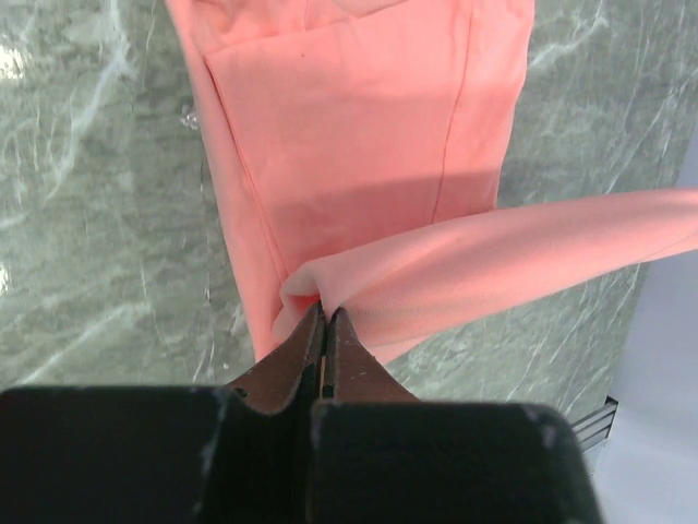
### What's the 3D distance the spot at [476, 26] to the spot at [479, 120], in cm?
6.4

### Is it the case that the spot at [592, 149] lies farther from the camera than the spot at [250, 120]? (Y/N)
Y

### In this picture, how far from the camera is the spot at [45, 428], in cm?
3.1

### Now find how far the spot at [45, 428] is from the spot at [189, 273]. Use cm.
23.7

### Work out how far the spot at [189, 273] is from the camera's viewpoint. Use cm.
25.7

### Tell me how far it is between the spot at [21, 503] and the spot at [250, 120]. Use cm.
23.9

### How far from the camera would you say the spot at [476, 26] is, in cm?
29.8

### Of the spot at [479, 120] and the spot at [21, 503], which has the smaller depth?
spot at [21, 503]

